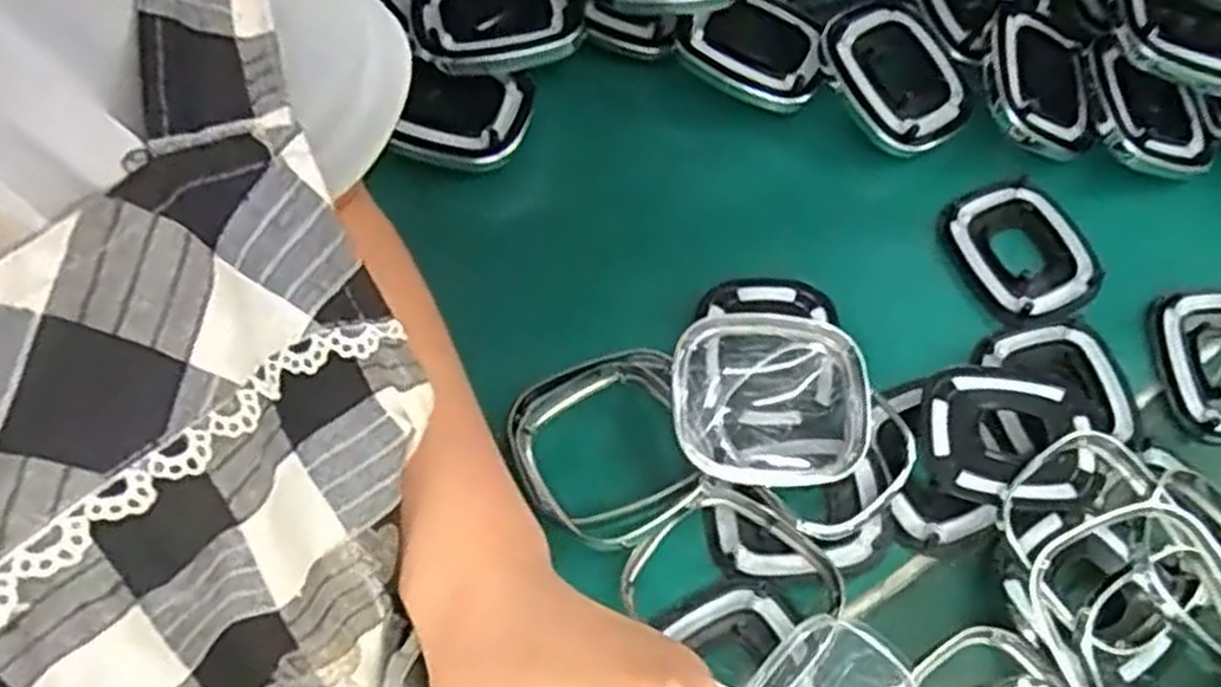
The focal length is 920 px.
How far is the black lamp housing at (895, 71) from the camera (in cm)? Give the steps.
Endpoints: (844, 12), (939, 147)
Physical size ≈ 12.1 cm
Apparent size = √((939 - 844)² + (147 - 12)²) = 165 px
Distance = focal length × physical size / apparent size = 920 × 12.1 / 165 = 67.5 cm
